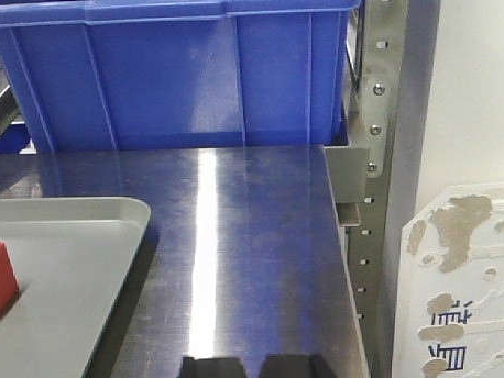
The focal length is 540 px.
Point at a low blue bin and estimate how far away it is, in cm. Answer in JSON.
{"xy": [109, 74], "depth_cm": 51.7}
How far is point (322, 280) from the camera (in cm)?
35.0
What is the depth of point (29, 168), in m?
0.532
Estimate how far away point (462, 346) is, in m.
0.933
